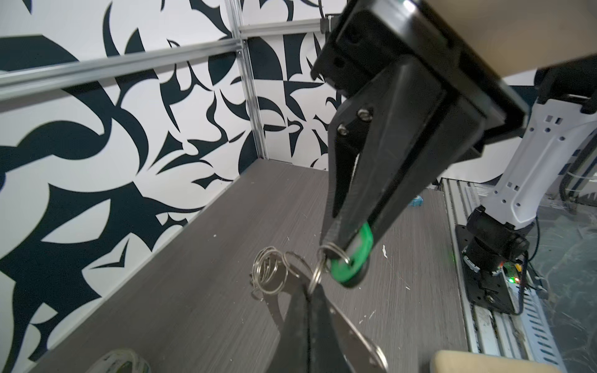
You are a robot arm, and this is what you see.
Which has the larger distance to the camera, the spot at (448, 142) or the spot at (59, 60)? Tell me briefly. Probably the spot at (59, 60).
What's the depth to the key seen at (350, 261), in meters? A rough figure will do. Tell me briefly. 0.08 metres.
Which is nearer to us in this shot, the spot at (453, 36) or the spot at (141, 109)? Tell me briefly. Going with the spot at (453, 36).
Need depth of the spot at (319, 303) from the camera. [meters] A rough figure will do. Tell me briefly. The camera is 0.08 metres from the spot at (319, 303).
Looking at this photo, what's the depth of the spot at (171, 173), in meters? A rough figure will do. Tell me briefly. Its depth is about 0.60 metres.
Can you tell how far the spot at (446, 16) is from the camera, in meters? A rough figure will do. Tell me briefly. Estimated at 0.08 metres.
